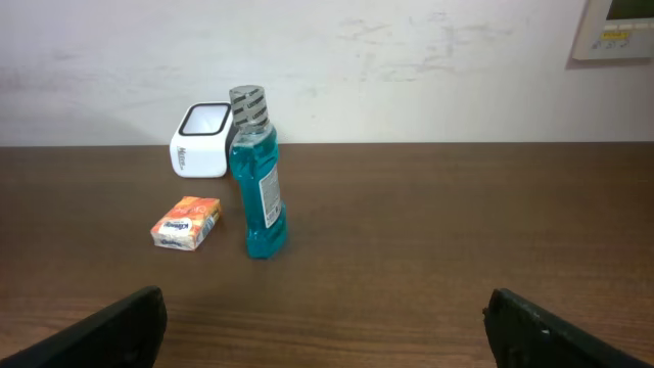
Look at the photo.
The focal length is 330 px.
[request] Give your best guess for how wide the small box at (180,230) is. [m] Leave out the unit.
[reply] 0.078
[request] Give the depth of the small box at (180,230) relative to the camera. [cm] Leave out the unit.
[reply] 37.5
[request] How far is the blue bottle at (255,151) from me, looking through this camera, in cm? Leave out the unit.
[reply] 29.7
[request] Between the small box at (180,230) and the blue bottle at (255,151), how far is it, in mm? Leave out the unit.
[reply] 153
